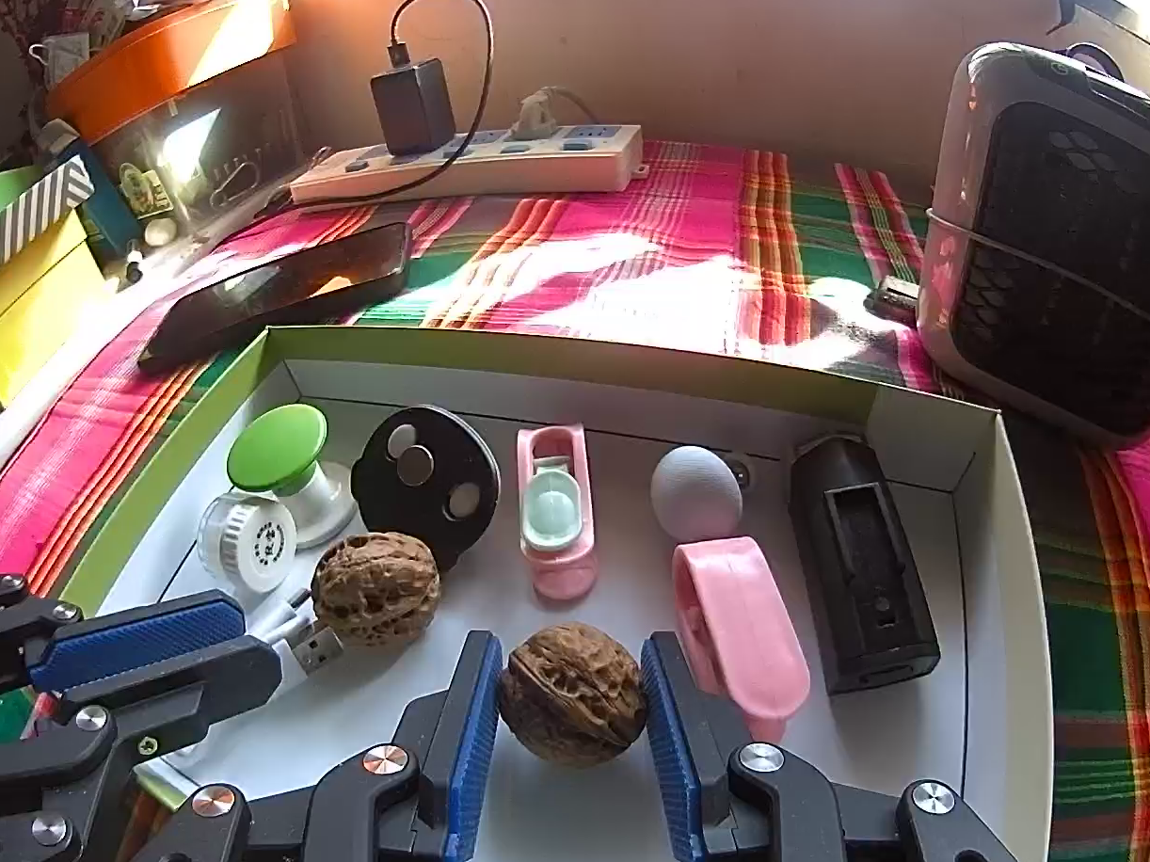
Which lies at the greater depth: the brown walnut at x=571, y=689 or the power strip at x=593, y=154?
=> power strip
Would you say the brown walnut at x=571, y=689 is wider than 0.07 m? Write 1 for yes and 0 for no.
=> 0
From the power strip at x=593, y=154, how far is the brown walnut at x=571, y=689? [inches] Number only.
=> 11.9
